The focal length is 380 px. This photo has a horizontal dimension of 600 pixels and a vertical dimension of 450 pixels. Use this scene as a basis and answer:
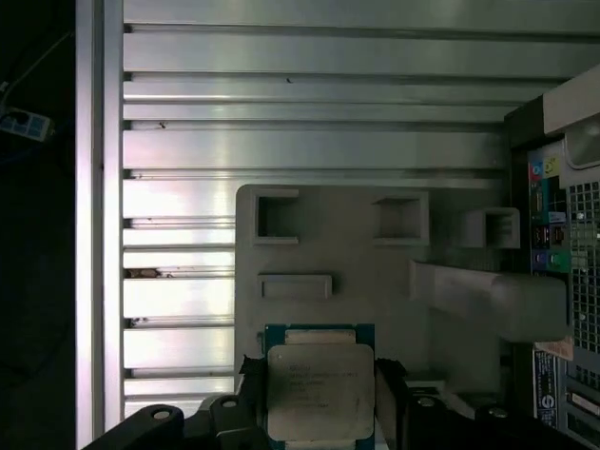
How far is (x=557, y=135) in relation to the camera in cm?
26.5

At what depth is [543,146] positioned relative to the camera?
28.7cm

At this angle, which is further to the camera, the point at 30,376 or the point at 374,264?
the point at 30,376

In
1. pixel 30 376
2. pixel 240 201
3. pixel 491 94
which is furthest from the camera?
pixel 30 376

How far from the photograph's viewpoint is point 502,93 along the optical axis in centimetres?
32.3

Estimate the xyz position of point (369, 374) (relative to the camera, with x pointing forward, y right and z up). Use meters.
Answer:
(0.150, 0.028, -0.060)

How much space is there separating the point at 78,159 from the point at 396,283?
0.27m

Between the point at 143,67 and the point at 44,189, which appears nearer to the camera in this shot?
the point at 143,67

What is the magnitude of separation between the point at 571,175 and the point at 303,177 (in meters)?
0.19

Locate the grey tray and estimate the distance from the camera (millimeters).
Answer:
(337, 234), 303 millimeters

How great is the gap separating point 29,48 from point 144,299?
1.18 meters

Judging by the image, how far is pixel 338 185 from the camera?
0.30 m

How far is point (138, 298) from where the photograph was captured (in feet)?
0.98

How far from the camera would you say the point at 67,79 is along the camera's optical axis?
109.0 cm

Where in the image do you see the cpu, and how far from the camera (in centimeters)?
[320, 395], 14.8 centimeters

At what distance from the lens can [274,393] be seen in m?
0.15

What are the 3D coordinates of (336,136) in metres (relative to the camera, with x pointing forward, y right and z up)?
(0.313, 0.030, 0.073)

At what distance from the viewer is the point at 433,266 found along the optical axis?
26.9cm

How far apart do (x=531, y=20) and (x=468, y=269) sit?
251 millimetres
